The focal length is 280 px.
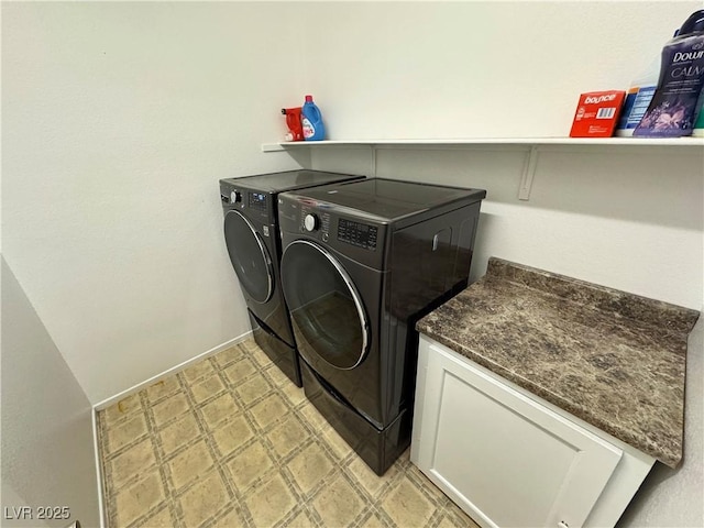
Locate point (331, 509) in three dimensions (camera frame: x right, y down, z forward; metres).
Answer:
(-0.09, 1.05, 1.18)

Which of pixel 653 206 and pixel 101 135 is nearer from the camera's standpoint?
pixel 653 206

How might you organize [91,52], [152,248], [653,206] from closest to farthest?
[653,206]
[91,52]
[152,248]

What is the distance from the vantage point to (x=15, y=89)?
1.08m

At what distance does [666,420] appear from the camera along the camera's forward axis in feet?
2.00

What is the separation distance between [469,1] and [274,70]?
1.15m

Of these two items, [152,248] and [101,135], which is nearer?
[101,135]

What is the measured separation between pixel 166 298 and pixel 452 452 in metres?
1.71

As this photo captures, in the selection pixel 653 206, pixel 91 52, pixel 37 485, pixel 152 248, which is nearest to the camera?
pixel 37 485

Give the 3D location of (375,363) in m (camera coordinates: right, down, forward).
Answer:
(0.08, 0.35, 0.96)

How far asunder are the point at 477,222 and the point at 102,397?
226 cm

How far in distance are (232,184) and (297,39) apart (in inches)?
43.4

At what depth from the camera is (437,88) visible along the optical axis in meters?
1.30

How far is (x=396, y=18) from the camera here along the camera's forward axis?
133cm

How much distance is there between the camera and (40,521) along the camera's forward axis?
0.70 metres

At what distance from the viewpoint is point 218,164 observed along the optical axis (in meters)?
1.66

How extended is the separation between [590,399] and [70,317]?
6.91ft

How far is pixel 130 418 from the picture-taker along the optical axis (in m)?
1.58

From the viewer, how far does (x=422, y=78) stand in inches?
52.5

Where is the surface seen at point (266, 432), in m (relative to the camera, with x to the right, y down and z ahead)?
(-0.46, 0.91, 1.50)

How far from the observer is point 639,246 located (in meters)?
0.95

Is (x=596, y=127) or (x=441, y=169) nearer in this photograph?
(x=596, y=127)

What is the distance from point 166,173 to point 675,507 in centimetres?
212
